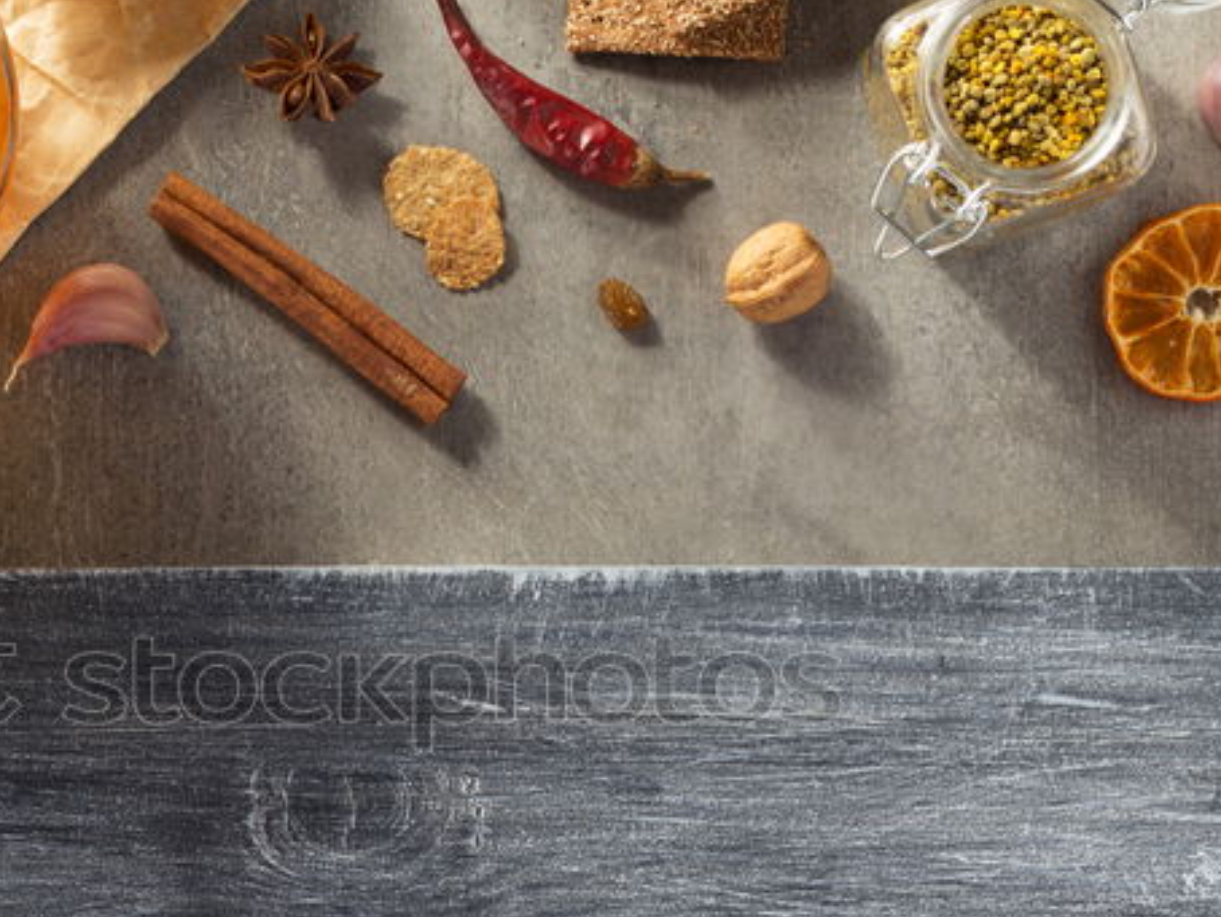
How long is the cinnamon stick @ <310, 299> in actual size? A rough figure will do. I'd say 8 cm.
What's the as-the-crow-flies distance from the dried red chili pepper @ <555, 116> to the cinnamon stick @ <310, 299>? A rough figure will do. approx 7 cm
